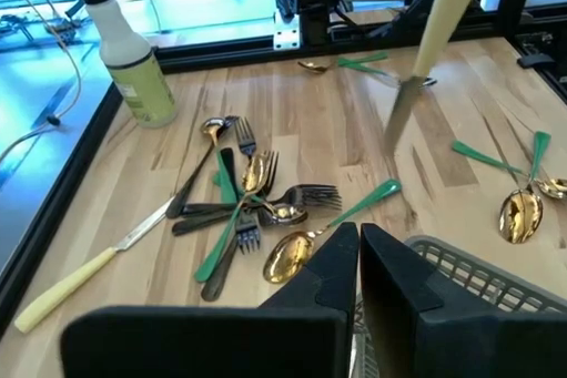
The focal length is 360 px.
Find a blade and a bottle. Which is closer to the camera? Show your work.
Blade: pixel (139, 232), depth ≈ 45.9 cm
Bottle: pixel (129, 60), depth ≈ 52.7 cm
Compare the depths: 45.9 < 52.7
Answer: blade
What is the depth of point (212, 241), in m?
0.446
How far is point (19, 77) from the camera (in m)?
2.618
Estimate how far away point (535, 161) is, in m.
0.494
